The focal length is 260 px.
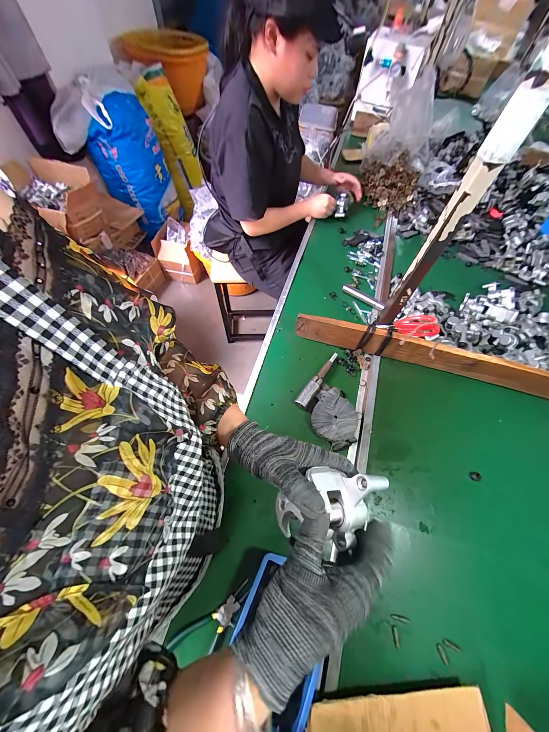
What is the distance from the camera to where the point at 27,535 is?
0.485ft

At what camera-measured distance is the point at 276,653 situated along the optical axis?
17.4 cm

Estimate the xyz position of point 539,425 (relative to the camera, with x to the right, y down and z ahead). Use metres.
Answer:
(0.650, 0.146, 0.617)

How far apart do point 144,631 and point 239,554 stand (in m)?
0.301

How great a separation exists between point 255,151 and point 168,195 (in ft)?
4.007

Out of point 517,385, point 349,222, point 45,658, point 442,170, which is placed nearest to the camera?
point 45,658

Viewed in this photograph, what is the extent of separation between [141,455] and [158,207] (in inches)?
73.40

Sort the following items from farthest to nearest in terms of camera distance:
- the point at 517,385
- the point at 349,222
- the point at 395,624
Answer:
the point at 349,222 > the point at 517,385 > the point at 395,624

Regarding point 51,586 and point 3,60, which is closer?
point 51,586

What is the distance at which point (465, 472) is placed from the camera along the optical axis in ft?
1.841

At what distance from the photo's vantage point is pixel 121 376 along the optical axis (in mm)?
214

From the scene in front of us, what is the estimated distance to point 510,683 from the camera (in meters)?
0.409

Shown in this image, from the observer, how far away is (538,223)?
94.8 centimetres

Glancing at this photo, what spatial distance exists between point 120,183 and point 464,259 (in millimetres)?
1777

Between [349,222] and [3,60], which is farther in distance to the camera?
[3,60]

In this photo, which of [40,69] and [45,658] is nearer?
[45,658]

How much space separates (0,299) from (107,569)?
0.588 feet

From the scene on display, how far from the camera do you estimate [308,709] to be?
363 mm

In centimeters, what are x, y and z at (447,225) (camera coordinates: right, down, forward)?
(26.4, -21.2, 39.7)

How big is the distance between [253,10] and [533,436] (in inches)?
47.04

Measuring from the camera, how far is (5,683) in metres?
0.111

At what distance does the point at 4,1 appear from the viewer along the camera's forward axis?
42.95 inches

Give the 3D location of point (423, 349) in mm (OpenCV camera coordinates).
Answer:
(355, -38, 611)
